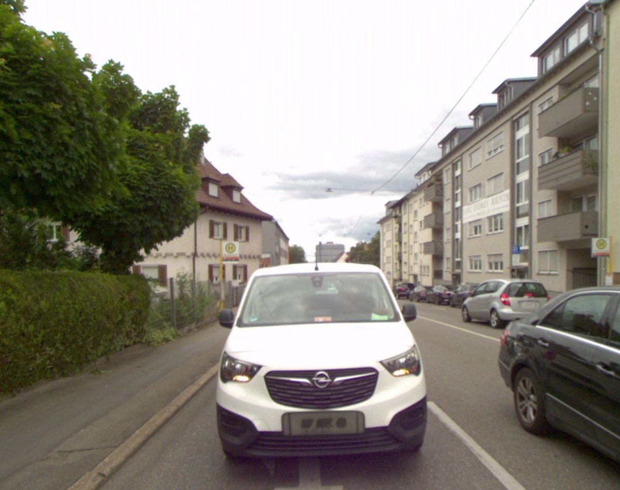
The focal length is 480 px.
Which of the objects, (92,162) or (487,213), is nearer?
(92,162)

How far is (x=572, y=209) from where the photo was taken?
24710mm

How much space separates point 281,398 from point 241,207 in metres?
31.6

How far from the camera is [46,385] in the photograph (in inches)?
268

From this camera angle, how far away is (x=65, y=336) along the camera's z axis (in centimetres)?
704

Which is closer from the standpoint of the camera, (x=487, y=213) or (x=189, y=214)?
(x=189, y=214)

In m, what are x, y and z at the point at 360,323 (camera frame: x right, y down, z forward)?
(0.59, 0.94, 5.50)

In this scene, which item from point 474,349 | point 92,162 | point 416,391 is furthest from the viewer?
point 474,349

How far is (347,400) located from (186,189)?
7.93 meters

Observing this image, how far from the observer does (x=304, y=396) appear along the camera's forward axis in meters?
3.43

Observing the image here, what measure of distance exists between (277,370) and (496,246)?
32285 millimetres

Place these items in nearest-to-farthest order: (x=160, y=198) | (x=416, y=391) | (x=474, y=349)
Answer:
(x=416, y=391) → (x=160, y=198) → (x=474, y=349)

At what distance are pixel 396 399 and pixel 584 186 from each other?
77.7 ft

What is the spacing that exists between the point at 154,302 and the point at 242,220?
23.6 m

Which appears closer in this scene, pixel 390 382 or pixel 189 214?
pixel 390 382

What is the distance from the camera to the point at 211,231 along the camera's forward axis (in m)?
31.1

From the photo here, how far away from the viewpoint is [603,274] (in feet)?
68.0

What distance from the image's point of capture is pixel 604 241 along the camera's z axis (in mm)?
19580

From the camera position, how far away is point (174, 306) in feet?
44.0

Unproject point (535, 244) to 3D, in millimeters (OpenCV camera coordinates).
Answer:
(13094, 44, 27291)

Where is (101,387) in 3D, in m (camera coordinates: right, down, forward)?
(-3.21, 2.22, 7.27)

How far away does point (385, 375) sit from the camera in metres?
3.53

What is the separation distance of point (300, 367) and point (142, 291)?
7.96 m
